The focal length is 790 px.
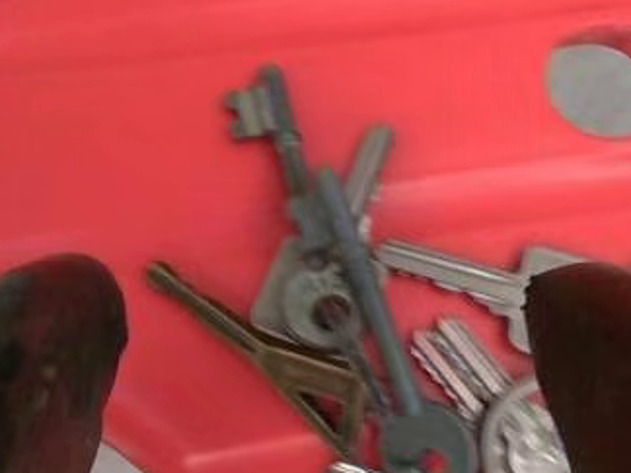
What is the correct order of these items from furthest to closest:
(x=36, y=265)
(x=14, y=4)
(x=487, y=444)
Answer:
(x=14, y=4) > (x=487, y=444) > (x=36, y=265)

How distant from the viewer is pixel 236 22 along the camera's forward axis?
182mm

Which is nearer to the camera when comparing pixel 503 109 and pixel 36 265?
pixel 36 265

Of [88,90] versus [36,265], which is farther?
[88,90]

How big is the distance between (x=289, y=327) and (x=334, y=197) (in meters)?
0.03

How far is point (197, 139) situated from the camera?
175mm

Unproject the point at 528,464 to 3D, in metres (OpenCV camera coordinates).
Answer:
(0.041, 0.044, 0.153)

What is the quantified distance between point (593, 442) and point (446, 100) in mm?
109

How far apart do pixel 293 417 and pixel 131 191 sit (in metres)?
0.06

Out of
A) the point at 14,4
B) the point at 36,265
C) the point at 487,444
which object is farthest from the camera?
the point at 14,4

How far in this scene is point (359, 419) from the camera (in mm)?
156

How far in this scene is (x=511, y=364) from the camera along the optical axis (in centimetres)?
16.4

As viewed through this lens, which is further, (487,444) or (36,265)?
(487,444)

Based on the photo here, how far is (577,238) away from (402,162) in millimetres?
42

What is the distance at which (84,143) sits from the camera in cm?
17.3

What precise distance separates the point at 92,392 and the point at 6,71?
11.3 centimetres

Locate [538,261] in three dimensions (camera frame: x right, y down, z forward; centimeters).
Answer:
(4.8, 0.5, 16.9)

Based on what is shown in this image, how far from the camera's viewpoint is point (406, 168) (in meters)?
0.17

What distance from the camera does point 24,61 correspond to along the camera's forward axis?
176mm

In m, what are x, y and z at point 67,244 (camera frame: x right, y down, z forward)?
(-0.053, 0.002, 0.168)

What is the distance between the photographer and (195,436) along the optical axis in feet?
0.52

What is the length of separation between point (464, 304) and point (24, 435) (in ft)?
0.38

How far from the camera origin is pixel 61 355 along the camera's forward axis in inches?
3.01
